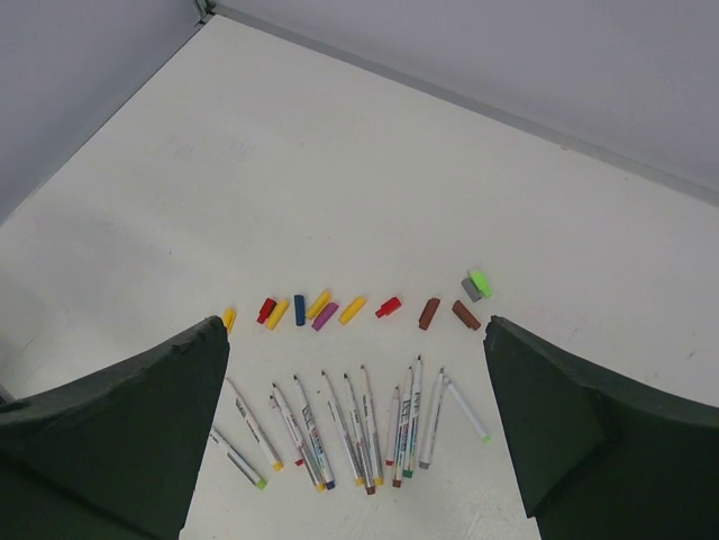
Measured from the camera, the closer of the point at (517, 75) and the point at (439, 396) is the point at (439, 396).
